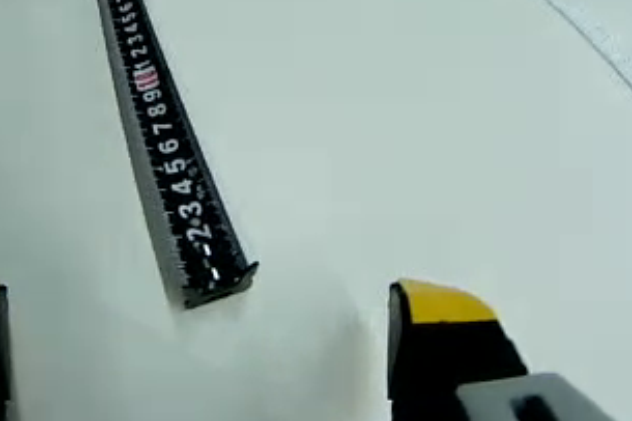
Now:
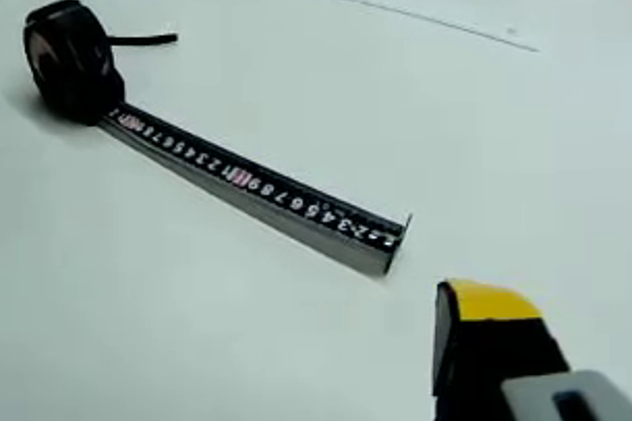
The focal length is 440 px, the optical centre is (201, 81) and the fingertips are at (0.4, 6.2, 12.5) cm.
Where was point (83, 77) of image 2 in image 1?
out of view
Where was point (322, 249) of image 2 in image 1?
[148, 219]
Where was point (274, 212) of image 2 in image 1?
[139, 139]
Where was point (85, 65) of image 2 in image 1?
out of view
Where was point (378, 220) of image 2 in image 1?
[228, 234]
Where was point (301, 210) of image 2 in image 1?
[165, 157]
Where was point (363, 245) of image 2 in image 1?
[178, 255]
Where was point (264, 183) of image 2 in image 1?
[160, 100]
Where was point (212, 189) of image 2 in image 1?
[115, 74]
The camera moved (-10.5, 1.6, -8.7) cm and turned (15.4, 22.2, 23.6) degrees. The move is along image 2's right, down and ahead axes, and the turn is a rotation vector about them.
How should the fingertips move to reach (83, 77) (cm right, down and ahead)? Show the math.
Same point in image 1: out of view, so can't triangulate
Estimated depth ≈ 31.2 cm
Right of the camera ≈ -8.6 cm
Down from the camera ≈ -0.3 cm
From the fingertips = (right, down, depth) − fingertips = (-8.6, -0.3, 31.2) − (0.4, 6.2, 12.5) = (-9.0, -6.5, 18.7) cm
Between the fingers? no
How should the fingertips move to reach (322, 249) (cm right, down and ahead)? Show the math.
Same point in image 1: (148, 219)
Lens distortion: significant, but it mostly cancels in the depth
With the camera's turn undone = (148, 219) rotated by (-15.4, -22.2, -23.6) degrees = (48, 442)
Shift in x = 48 − 322 = -274 px
Pixels from centre = 48 − 201 = -153 px
Depth = (focal length × move right − pixels from centre × move ahead) ÷ shift = (440 × (-10.5) − (-153) × (-8.7)) ÷ (-274) = (-4620 − 1331.1) ÷ (-274) = -5951.1 ÷ (-274) = 21.7 cm
Right of the camera ≈ 6.4 cm
Down from the camera ≈ 9.0 cm
From the fingertips = (right, down, depth) − fingertips = (6.4, 9.0, 21.7) − (0.4, 6.2, 12.5) = (6.0, 2.8, 9.2) cm
Between the fingers? no
